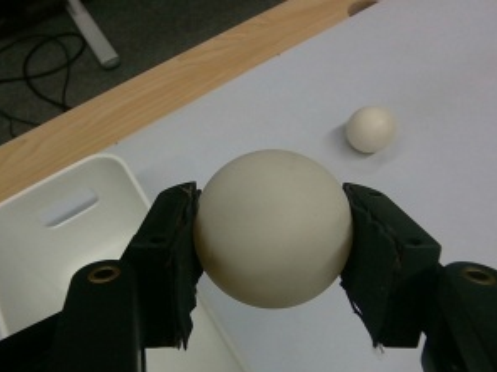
Question: What's the actual width across the cream-white ball seen at (371, 121) in m? A rough figure will do. Leave out the unit.
Answer: 0.04

Question: Compute the depth of the cream-white ball seen at (371, 121) in camera coordinates. Use m. A rough figure will do. Leave out the unit.
Answer: 0.30

